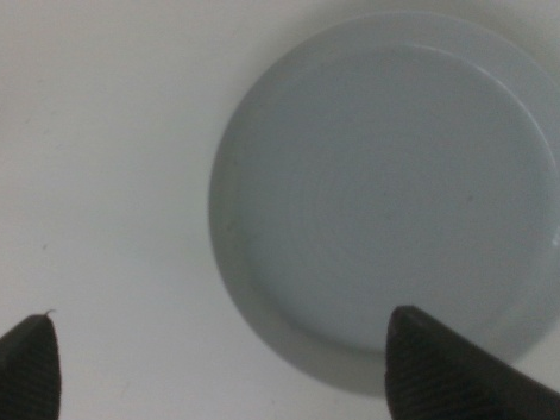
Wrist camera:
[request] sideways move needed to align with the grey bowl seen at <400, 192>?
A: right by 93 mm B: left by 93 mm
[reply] A
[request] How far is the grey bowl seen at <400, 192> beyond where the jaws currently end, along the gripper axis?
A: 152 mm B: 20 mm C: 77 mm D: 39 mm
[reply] A
